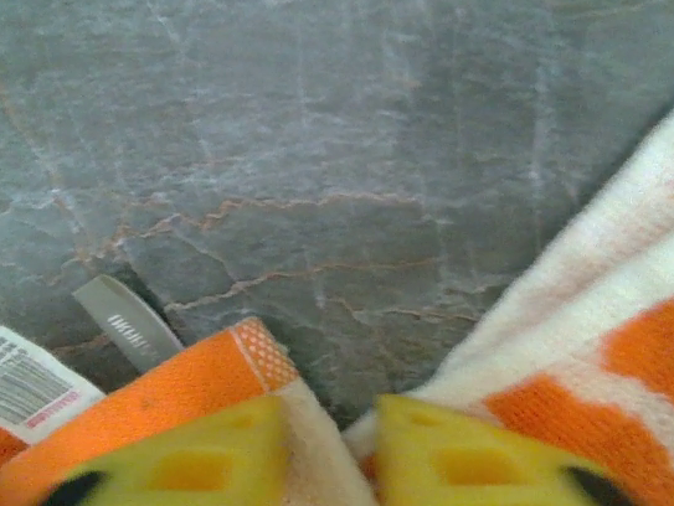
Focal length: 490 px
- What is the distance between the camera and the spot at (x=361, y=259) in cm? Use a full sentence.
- Looking through the camera, the spot at (x=361, y=259) is about 8.6 cm away.
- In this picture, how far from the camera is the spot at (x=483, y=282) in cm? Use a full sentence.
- The estimated depth of the spot at (x=483, y=282) from the camera is 8.2 cm.
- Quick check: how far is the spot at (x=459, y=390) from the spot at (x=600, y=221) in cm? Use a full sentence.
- Between the spot at (x=459, y=390) and the spot at (x=600, y=221), the distance is 3.5 cm.
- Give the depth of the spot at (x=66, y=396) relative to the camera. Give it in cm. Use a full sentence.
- As far as I can tell, the spot at (x=66, y=396) is 10.8 cm from the camera.
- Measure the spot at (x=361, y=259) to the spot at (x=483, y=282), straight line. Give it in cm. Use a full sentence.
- Taking depth into account, the spot at (x=361, y=259) and the spot at (x=483, y=282) are 2.1 cm apart.
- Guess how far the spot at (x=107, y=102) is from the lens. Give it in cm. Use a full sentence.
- The distance between the lens and the spot at (x=107, y=102) is 9.0 cm.
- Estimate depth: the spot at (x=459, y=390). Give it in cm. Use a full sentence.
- The spot at (x=459, y=390) lies at roughly 8.3 cm from the camera.
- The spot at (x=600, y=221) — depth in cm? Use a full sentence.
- Seen from the camera, the spot at (x=600, y=221) lies at a depth of 7.2 cm.
